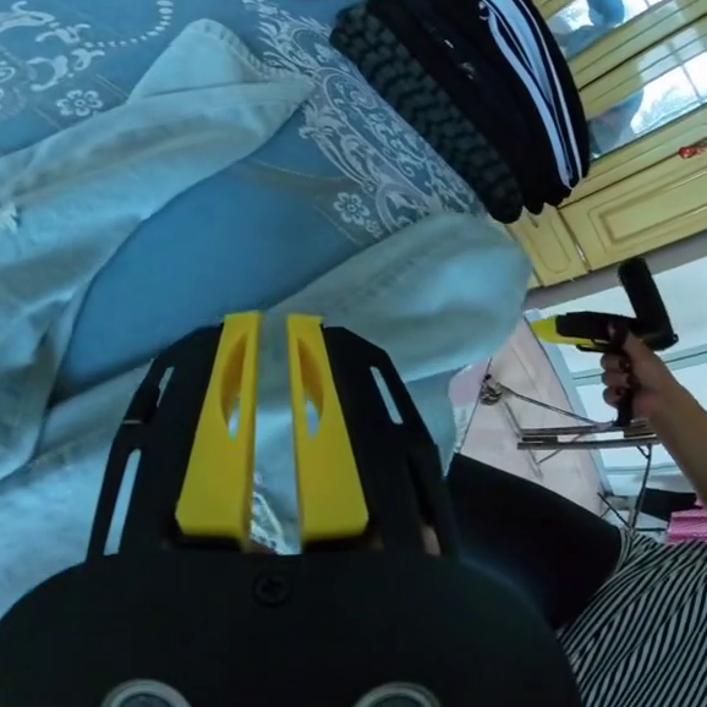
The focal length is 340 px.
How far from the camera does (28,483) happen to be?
145 millimetres

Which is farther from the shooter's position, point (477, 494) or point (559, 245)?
point (559, 245)

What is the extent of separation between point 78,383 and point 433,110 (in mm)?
581

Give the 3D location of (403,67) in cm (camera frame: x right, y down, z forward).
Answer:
(10.0, -42.2, 41.5)

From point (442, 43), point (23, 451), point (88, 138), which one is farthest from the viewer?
point (442, 43)

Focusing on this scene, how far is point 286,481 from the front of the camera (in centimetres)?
25.7

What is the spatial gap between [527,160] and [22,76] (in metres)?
0.696

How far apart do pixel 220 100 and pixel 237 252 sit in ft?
0.515

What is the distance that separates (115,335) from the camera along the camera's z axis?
0.206 metres

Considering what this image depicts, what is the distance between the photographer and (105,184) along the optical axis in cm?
19.2

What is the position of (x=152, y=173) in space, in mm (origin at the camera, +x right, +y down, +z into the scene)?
(-154, -145, 217)

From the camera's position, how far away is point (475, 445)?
5.412 feet

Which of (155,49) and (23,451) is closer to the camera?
(23,451)

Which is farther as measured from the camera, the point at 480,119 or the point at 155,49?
the point at 480,119

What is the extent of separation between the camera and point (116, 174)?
0.198m

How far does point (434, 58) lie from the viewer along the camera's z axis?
397mm

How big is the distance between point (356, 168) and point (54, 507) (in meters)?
0.450

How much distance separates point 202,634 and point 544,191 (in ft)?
2.268

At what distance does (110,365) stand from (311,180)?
0.901 ft

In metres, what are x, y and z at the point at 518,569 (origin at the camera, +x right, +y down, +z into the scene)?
(0.190, 0.230, 0.320)

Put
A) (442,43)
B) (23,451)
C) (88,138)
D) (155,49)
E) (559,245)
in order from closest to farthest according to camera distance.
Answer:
(23,451), (88,138), (155,49), (442,43), (559,245)

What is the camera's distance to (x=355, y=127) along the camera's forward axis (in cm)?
40.9

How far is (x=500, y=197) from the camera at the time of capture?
0.540 metres
